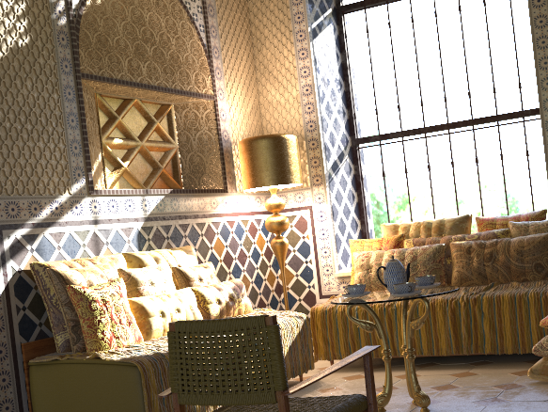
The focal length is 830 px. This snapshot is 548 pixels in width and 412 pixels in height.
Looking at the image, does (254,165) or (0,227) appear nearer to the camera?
(0,227)

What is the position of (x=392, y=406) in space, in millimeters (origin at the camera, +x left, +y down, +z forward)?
(-1023, 1735, 7082)

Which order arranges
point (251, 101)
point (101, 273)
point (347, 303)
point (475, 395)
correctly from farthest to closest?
point (251, 101) → point (101, 273) → point (475, 395) → point (347, 303)

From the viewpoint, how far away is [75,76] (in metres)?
8.24

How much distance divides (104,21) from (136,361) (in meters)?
3.84

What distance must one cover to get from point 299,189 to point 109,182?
2.98m

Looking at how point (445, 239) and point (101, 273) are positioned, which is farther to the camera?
point (445, 239)

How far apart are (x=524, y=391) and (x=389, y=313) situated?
2207 millimetres

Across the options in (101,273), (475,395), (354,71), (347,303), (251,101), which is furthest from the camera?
(354,71)

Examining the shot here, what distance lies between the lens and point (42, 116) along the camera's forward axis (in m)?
7.79

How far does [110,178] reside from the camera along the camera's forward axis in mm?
8925

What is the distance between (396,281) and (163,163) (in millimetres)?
3791

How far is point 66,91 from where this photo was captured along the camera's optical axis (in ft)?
26.6

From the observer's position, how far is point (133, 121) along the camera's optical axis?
9.42 meters

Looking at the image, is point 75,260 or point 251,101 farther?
point 251,101

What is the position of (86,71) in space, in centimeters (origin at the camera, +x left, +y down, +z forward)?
(184, -131, 836)

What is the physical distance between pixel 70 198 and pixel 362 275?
3569 millimetres

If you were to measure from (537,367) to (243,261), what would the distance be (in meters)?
4.26

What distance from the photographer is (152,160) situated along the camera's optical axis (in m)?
9.56

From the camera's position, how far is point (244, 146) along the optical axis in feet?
33.2

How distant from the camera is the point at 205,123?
33.6 feet

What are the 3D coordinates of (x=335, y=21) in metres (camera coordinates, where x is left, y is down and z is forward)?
(-0.85, -2.56, 11.68)

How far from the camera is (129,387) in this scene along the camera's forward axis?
259 inches
